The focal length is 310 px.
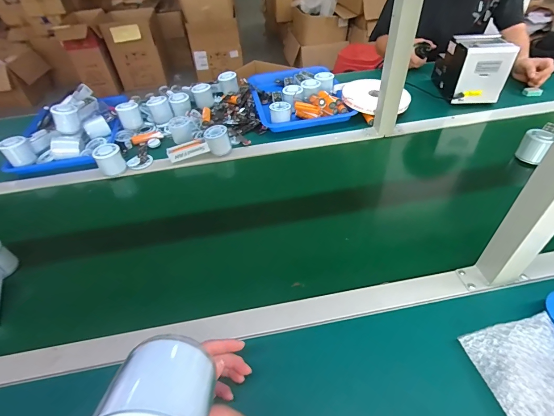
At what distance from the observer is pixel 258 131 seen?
0.833 meters

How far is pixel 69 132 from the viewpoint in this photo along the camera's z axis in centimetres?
80.8

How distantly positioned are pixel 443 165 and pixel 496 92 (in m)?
0.500

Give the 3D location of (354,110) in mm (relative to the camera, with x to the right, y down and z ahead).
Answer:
(205, -257, 828)

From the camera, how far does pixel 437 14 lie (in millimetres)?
1142

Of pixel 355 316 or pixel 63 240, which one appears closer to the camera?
pixel 355 316

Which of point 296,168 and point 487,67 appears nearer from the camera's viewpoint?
point 487,67

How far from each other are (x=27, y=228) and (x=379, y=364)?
875mm

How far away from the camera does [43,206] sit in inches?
30.68

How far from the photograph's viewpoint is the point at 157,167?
762 mm

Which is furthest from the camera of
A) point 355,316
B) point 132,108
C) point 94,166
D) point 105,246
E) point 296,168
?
point 296,168

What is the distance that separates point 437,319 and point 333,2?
101.67 inches

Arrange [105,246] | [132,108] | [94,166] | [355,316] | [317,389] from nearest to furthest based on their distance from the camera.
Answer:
[317,389] → [355,316] → [105,246] → [94,166] → [132,108]

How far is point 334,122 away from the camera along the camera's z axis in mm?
830

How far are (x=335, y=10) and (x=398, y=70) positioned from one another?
2.102 meters

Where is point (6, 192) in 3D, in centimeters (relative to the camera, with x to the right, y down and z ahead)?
(-61.3, -3.5, 71.8)

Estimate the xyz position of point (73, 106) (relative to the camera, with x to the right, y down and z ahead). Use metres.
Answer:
(-0.520, -0.259, 0.806)

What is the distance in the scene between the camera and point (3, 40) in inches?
82.95

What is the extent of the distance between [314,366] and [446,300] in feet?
0.707

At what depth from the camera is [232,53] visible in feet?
8.295

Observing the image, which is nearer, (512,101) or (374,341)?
(374,341)

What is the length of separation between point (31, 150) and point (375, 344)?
0.866 meters

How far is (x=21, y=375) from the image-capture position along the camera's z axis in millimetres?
433
